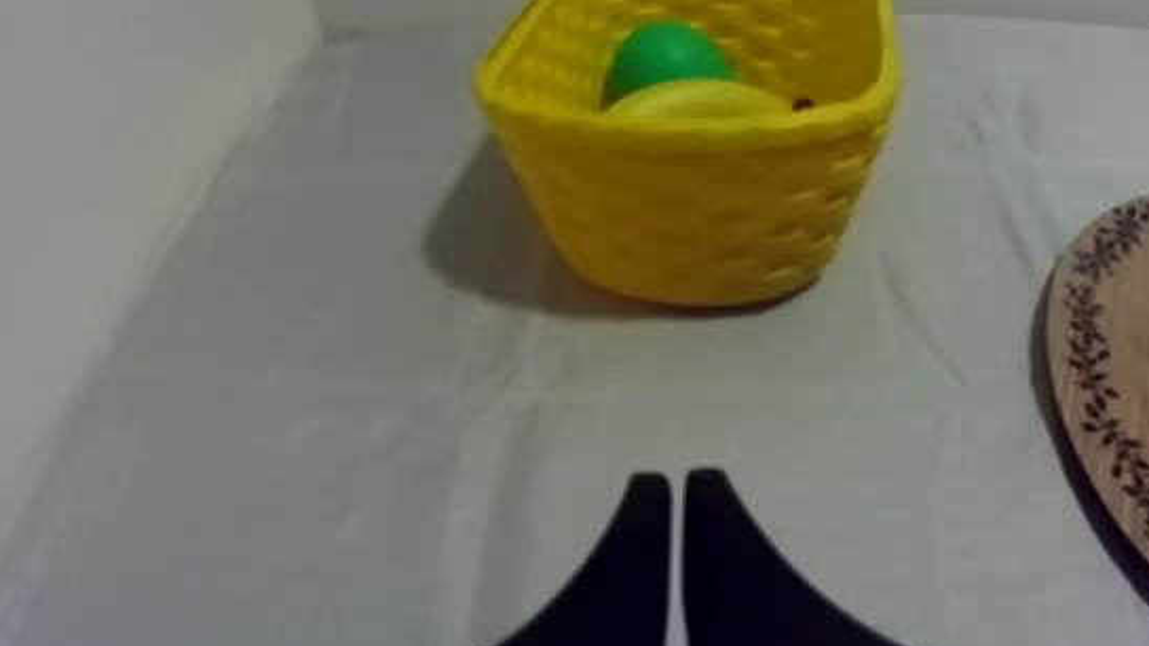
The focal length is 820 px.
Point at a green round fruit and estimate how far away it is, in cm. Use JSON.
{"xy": [668, 51], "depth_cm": 45.5}
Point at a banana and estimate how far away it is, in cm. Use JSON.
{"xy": [708, 98], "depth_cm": 42.3}
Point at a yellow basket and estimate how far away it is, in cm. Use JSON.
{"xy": [693, 210], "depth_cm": 32.6}
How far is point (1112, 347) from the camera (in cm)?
32.8
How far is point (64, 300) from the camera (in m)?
0.359
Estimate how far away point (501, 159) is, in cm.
48.8
